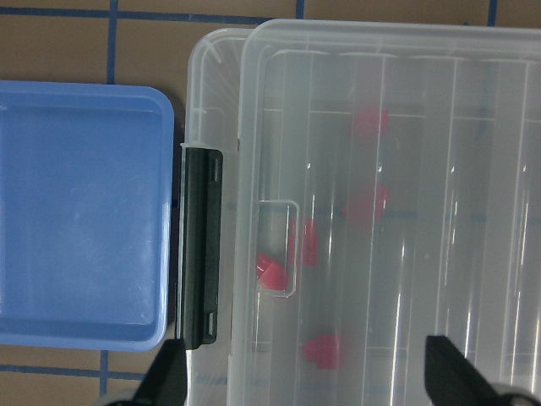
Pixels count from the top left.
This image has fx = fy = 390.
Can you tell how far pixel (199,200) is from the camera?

around 33.6 cm

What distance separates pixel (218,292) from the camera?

around 35.8 cm

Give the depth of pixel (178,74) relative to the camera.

around 50.3 cm

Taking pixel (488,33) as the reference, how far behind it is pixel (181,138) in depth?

around 20.1 cm

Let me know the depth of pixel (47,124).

around 50.8 cm

